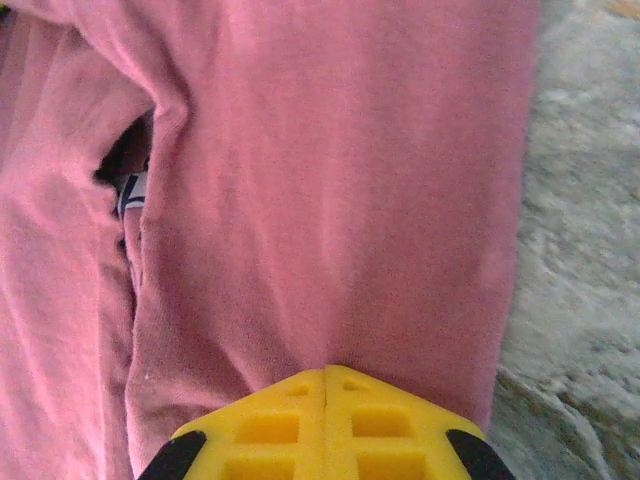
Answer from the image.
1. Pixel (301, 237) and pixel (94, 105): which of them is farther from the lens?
pixel (94, 105)
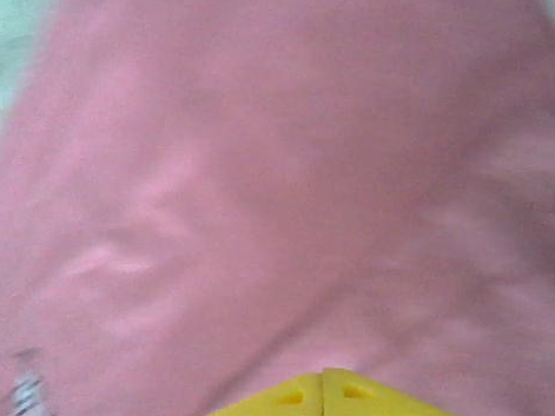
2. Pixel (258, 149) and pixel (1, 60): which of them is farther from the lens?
pixel (1, 60)
